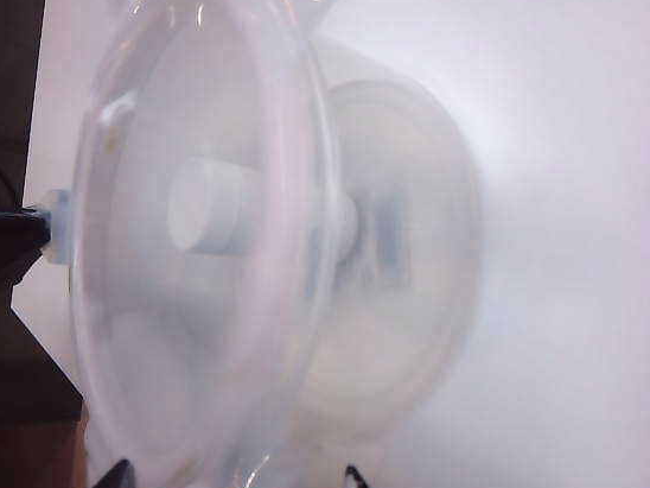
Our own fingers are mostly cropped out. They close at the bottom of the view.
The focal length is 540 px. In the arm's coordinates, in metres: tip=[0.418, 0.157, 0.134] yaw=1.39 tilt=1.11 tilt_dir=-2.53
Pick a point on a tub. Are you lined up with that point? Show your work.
Tub: at (399, 260)
Going straight down, the gripper lands at: (549, 422)
Gap right in the picture ≈ -0.054 m
Gap up in the picture ≈ 0.051 m
Picture right, in the arm's axes = (cos(yaw), sin(yaw)) = (cos(1.39), sin(1.39)) = (0.180, 0.984)
Picture up, in the arm's axes = (-sin(yaw), cos(yaw)) = (-0.984, 0.180)
Move = gap right × picture right + gap up × picture up = -0.054 × (0.180, 0.984) + 0.051 × (-0.984, 0.180) = (-0.060, -0.044) m
Goal = tip + move = (0.418, 0.157) + (-0.060, -0.044) = (0.358, 0.113) m
Distance to move = √((-0.060)² + (-0.044)²) = 0.074 m
Lined up (within 0.02 m)? 0.074 ≥ 0.02, so no
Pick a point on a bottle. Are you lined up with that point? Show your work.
Bottle: at (281, 216)
Going straight down, the gripper lands at: (549, 422)
Gap right in the picture ≈ -0.017 m
Gap up in the picture ≈ 0.051 m
Picture right, in the arm's axes = (cos(yaw), sin(yaw)) = (cos(1.39), sin(1.39)) = (0.180, 0.984)
Picture up, in the arm's axes = (-sin(yaw), cos(yaw)) = (-0.984, 0.180)
Move = gap right × picture right + gap up × picture up = -0.017 × (0.180, 0.984) + 0.051 × (-0.984, 0.180) = (-0.053, -0.008) m
Goal = tip + move = (0.418, 0.157) + (-0.053, -0.008) = (0.365, 0.149) m
Distance to move = √((-0.053)² + (-0.008)²) = 0.054 m
Lined up (within 0.02 m)? 0.054 ≥ 0.02, so no
